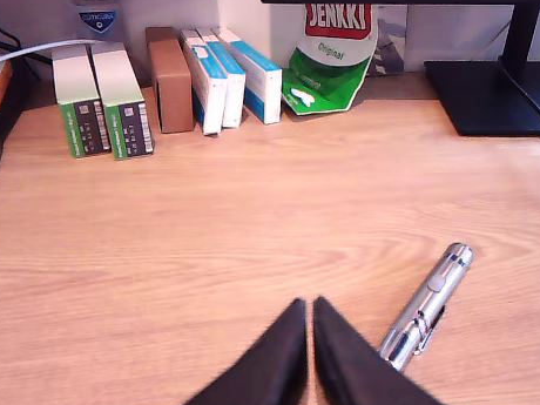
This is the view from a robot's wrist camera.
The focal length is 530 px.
The actual distance between point (235, 25) and the green pouch located at (331, 55) is close to 0.121 metres.
Of point (235, 25) and the table located at (201, 238), the shallower in depth is the table located at (201, 238).
Measured from the camera, the laser pointer located at (426, 303) is 0.291 metres away.
The green pouch located at (331, 55) sits 0.560 metres from the camera.
The distance from the table located at (201, 238) to the laser pointer located at (426, 303) is 0.153 metres.
Point (451, 362) and point (122, 317) are 0.180 metres apart.
Between point (122, 317) and point (459, 386), the nearer to the camera turns out to be point (459, 386).
Of the two, point (65, 187) and point (420, 397), the one nearest the camera is point (420, 397).
